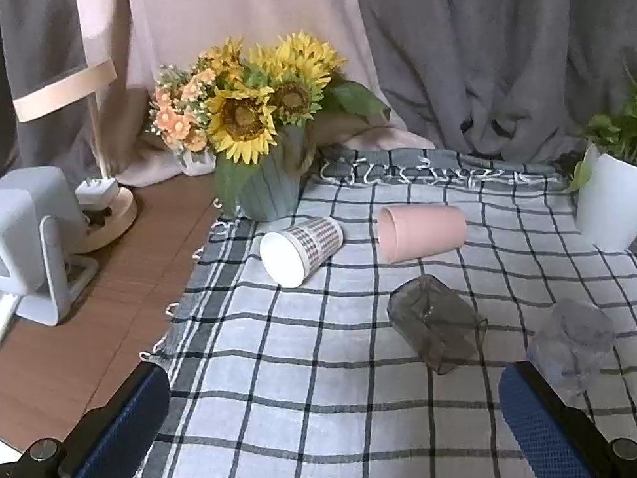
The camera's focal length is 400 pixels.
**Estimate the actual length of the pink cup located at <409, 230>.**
4.8 in

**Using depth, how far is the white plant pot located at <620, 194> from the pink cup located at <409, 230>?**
12.6 in

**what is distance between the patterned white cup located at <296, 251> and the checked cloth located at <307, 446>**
8.8 in

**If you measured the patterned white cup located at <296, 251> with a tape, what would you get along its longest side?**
4.3 in

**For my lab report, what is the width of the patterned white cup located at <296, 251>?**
2.5 in

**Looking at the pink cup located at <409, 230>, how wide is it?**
2.7 in

